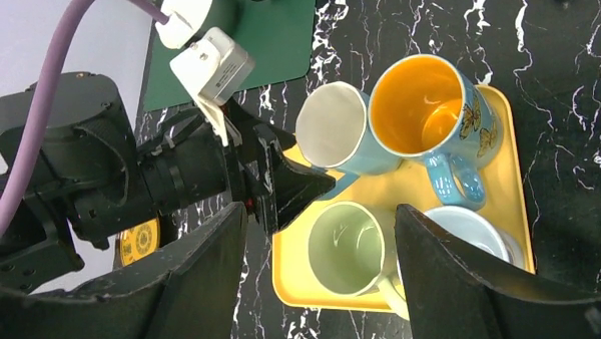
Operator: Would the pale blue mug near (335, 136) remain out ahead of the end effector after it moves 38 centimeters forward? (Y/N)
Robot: N
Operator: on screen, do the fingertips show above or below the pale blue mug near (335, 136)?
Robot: below
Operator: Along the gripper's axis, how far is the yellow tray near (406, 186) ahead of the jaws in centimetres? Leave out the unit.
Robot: 17.4
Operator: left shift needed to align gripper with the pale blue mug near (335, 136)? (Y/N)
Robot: N
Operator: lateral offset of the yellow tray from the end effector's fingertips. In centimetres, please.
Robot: 9.2 to the right
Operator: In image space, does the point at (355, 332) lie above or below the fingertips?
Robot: below
